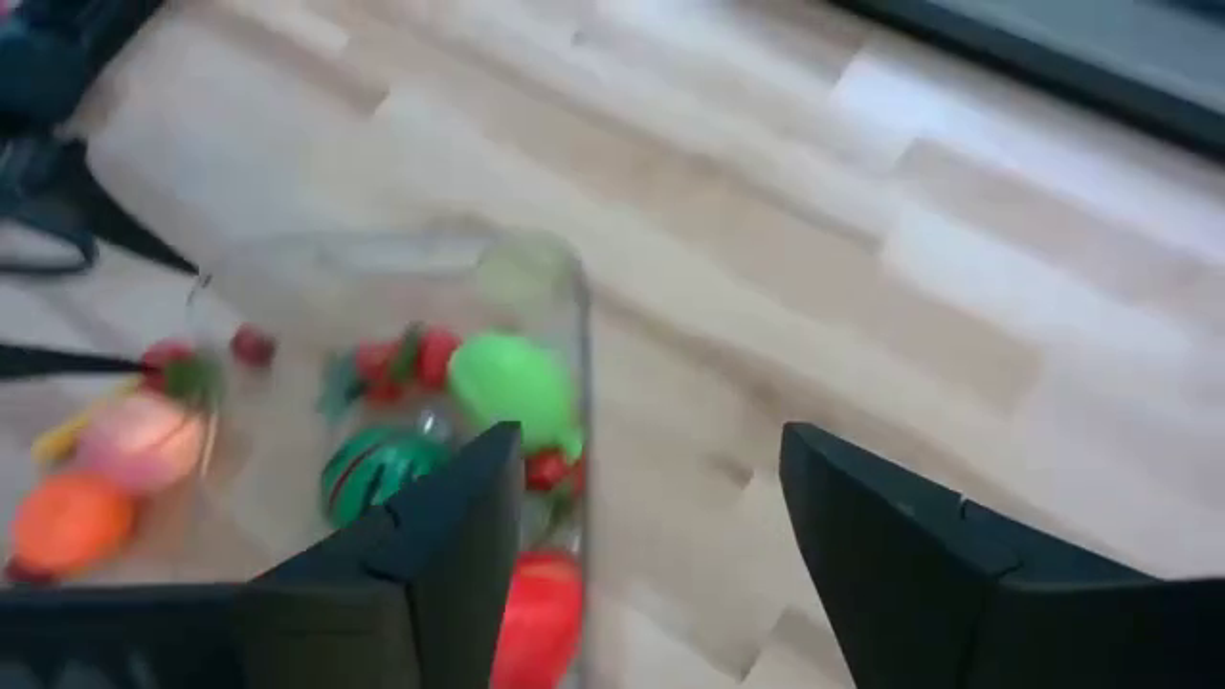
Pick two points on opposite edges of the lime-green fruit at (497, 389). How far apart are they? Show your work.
Actual size ≈ 6.4 cm
Endpoints: (448, 384), (575, 399)
Apparent size = √((575 - 448)² + (399 - 384)²) = 128 px
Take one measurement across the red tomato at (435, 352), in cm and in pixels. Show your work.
Actual size ≈ 3.0 cm
Endpoints: (424, 384), (444, 330)
Apparent size = √((444 - 424)² + (384 - 330)²) = 58 px
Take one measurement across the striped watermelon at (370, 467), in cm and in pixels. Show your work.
Actual size ≈ 5.0 cm
Endpoints: (322, 498), (420, 435)
Apparent size = √((420 - 322)² + (498 - 435)²) = 117 px
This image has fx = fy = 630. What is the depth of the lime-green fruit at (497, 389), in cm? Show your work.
Distance from the camera = focal length × actual size / apparent size = 630 × 6.4 / 128 = 31.5 cm
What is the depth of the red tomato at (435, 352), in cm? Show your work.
Distance from the camera = focal length × actual size / apparent size = 630 × 3.0 / 58 = 32.6 cm
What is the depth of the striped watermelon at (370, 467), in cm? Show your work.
Distance from the camera = focal length × actual size / apparent size = 630 × 5.0 / 117 = 26.9 cm
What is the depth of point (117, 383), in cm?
37.1
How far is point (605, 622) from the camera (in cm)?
30.4
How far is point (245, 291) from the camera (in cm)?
37.8
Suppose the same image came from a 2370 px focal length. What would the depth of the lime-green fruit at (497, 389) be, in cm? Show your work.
Distance from the camera = focal length × actual size / apparent size = 2370 × 6.4 / 128 = 118.5 cm
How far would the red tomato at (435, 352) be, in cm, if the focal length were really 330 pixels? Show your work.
Distance from the camera = focal length × actual size / apparent size = 330 × 3.0 / 58 = 17.1 cm
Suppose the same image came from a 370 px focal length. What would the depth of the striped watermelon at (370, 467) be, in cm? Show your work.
Distance from the camera = focal length × actual size / apparent size = 370 × 5.0 / 117 = 15.8 cm
